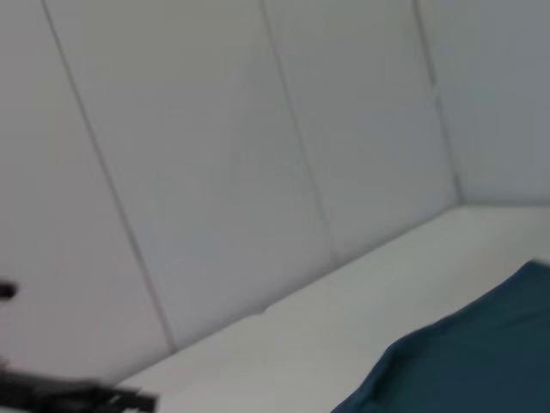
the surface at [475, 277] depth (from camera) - 85.6 cm
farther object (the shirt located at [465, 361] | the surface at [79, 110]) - the surface at [79, 110]
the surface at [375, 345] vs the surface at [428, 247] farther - the surface at [428, 247]
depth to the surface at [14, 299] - 81.1 cm
